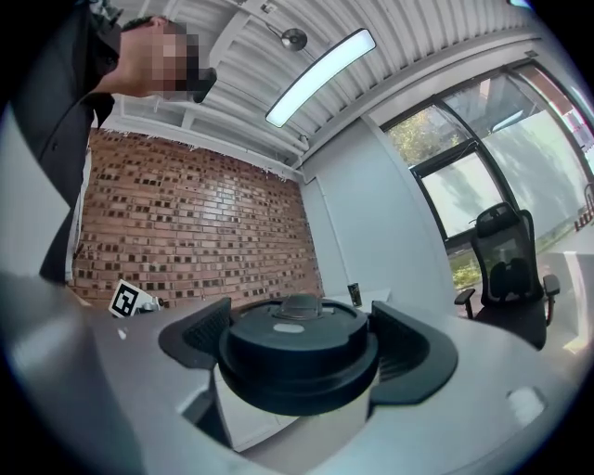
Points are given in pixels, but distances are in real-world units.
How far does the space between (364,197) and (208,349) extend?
5.298 feet

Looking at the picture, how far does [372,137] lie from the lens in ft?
4.39

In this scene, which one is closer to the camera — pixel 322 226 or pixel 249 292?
pixel 249 292

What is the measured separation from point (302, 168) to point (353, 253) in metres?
1.51

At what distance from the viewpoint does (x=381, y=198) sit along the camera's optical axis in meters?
1.29

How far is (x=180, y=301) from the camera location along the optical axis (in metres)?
0.70

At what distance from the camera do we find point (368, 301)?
99.2 centimetres

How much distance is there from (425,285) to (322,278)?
1139 mm

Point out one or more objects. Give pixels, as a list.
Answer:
- lid (298, 348)

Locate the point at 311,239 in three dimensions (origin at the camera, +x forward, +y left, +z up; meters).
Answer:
(1.890, -0.135, -0.078)

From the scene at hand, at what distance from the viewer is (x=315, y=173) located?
1930 mm

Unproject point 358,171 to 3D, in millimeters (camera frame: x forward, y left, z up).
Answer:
(1470, -656, 722)

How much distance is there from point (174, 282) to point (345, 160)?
205.1 cm

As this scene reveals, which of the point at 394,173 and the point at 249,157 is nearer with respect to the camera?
the point at 394,173

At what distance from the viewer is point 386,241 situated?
1245mm

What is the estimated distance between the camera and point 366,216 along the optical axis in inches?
55.18

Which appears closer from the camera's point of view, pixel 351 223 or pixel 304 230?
pixel 351 223

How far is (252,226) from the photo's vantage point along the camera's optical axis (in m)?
1.33
